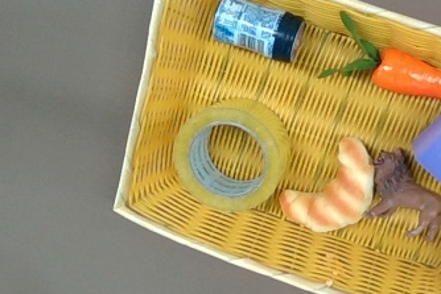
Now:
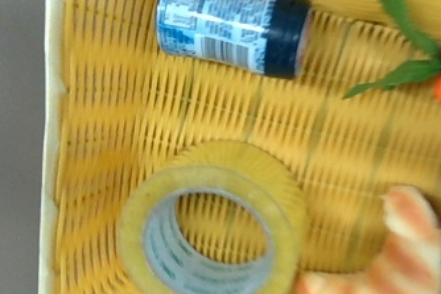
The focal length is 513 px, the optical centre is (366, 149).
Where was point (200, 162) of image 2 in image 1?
[228, 107]
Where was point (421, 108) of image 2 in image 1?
[367, 89]
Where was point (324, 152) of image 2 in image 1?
[304, 111]
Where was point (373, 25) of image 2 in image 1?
[340, 35]
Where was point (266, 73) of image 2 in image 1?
[273, 57]
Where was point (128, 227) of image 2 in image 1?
[181, 142]
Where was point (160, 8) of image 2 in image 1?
[217, 14]
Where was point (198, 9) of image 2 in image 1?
[238, 17]
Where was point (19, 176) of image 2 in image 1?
[110, 110]
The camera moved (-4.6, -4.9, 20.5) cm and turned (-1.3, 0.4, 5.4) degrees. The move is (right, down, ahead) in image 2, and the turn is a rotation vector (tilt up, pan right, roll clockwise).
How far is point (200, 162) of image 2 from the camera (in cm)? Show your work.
In image 1: (228, 107)
Lens distortion: small
With the camera's turn undone = (228, 107) rotated by (1.3, -0.4, -5.4) degrees = (220, 109)
Parallax in y = 109 - 162 = -53 px
Pixels from centre = 109 - 149 = -40 px
Depth = (focal length * move down - pixels from centre * move ahead) / parallax = (513 * (-4.9) - (-40) * 20.5) / (-53) = (-2513.7 - (-820)) / (-53) = -1693.7 / (-53) = 32.0 cm
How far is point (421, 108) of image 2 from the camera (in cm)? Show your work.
In image 1: (367, 89)
Lens distortion: small
With the camera's turn undone = (367, 89) rotated by (1.3, -0.4, -5.4) degrees = (357, 78)
Parallax in x = 357 - 421 = -64 px
Pixels from centre = 357 - 366 = -9 px
Depth = (focal length * move right - pixels from centre * move ahead) / parallax = (513 * (-4.6) - (-9) * 20.5) / (-64) = (-2359.8 - (-184.5)) / (-64) = -2175.3 / (-64) = 34.0 cm
